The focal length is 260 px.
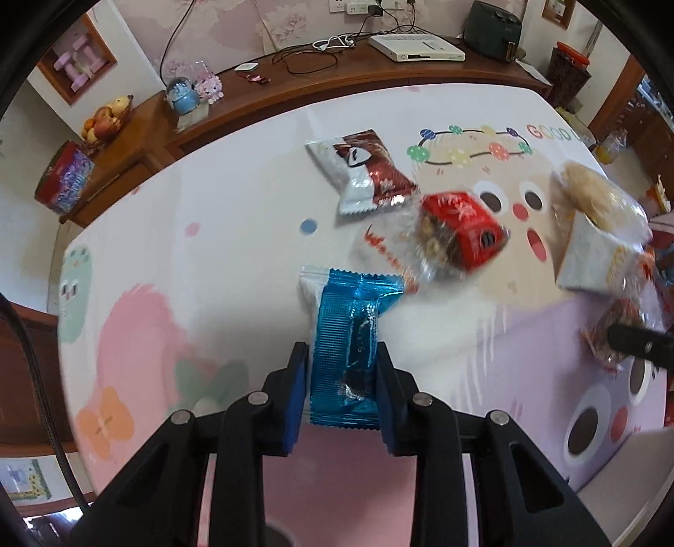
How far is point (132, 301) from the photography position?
15.9cm

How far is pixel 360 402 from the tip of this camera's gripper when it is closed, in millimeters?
35

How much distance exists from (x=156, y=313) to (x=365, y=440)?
0.162 m

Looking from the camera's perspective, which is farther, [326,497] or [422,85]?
[422,85]

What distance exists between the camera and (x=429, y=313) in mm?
137

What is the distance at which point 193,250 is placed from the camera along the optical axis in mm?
163

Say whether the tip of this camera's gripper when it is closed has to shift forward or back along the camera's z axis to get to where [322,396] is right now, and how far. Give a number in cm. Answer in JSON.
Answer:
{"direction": "back", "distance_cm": 3.0}

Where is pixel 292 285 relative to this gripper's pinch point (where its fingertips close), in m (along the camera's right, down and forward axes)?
(-0.025, -0.035, 0.018)

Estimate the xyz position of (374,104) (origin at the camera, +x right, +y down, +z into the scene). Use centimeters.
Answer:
(3.4, -15.7, 18.4)

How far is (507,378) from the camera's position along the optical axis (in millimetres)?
121

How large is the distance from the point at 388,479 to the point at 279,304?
121 millimetres

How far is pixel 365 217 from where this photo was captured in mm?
155

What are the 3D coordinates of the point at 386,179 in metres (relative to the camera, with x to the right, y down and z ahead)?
(0.030, -0.062, 0.141)

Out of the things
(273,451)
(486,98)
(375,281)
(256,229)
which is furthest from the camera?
(486,98)

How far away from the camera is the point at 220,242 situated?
0.530ft

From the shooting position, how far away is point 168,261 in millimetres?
163

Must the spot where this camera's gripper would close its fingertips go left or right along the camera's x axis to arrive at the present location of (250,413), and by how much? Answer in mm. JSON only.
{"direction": "left", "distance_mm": 25}

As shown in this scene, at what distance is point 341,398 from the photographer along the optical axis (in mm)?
100

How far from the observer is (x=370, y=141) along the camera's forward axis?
0.163 m

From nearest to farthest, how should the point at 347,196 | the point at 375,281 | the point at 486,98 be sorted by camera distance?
the point at 375,281 → the point at 347,196 → the point at 486,98

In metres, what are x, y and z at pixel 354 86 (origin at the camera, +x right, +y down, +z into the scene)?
(0.062, -0.659, 0.669)

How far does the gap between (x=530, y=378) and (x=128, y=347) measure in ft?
0.928

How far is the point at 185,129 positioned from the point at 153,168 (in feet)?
0.600

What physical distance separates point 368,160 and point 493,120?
151 millimetres

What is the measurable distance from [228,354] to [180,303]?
5.1cm

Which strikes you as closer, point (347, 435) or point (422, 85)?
point (347, 435)

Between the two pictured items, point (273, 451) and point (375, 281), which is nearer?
point (273, 451)
